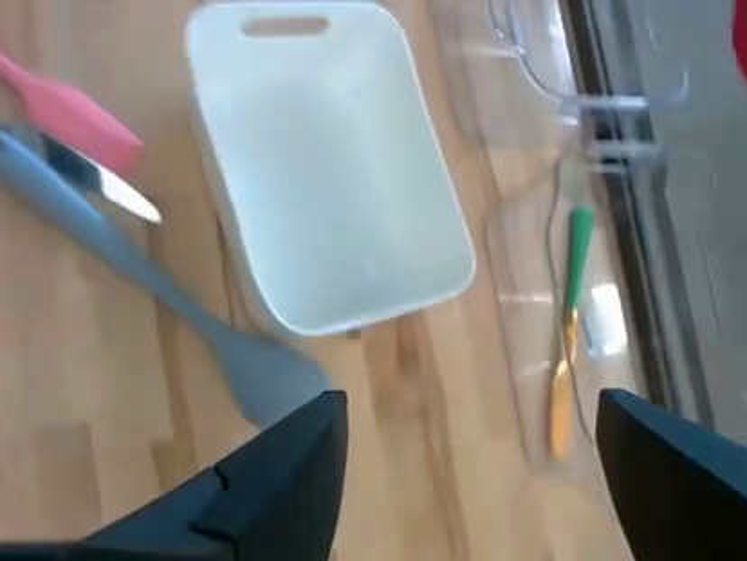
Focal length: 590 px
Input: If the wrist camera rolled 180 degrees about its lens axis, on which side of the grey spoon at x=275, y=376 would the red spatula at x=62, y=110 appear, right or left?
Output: Right.
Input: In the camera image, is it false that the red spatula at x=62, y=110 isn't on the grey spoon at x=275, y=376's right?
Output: No.
